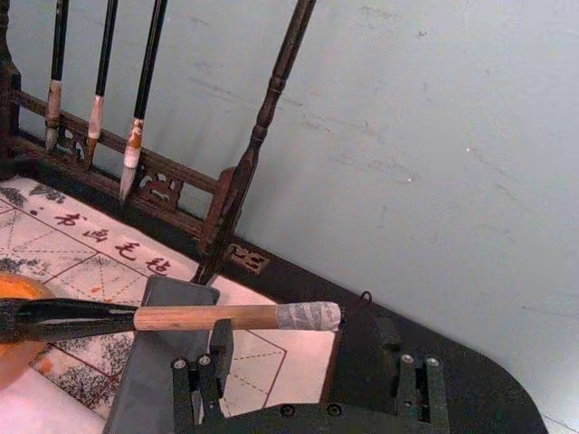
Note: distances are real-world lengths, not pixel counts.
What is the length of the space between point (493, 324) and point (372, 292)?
14.1 cm

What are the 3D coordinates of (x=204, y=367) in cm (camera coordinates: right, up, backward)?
(-3.1, -5.7, -13.4)

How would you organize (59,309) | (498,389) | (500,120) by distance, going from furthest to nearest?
(498,389) > (500,120) > (59,309)

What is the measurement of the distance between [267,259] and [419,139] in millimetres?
214

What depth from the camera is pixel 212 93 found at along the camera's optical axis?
0.405 m

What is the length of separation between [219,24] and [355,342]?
36.1 centimetres

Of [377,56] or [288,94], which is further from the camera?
[288,94]

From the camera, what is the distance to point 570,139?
1.074 feet

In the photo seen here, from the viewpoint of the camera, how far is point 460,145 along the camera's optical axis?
1.163 feet

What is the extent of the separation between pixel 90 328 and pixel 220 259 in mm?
161

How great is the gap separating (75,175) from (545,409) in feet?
1.933

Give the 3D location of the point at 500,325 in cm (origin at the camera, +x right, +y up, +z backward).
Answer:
(24.7, -12.5, -40.8)

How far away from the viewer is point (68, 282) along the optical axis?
295 mm

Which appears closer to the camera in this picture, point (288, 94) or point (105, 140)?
point (105, 140)

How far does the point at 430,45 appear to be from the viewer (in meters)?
0.331

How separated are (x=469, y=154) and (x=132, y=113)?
39.1 centimetres

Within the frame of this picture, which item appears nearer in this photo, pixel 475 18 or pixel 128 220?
pixel 475 18

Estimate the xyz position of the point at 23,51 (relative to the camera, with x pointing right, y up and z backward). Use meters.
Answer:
(-0.337, 0.212, -0.450)

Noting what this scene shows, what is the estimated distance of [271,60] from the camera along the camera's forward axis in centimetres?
37.4

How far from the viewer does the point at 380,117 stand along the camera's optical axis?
1.200ft

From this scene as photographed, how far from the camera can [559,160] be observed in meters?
0.336

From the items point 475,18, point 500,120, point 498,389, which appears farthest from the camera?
point 498,389

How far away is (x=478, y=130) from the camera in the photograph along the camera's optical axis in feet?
1.133
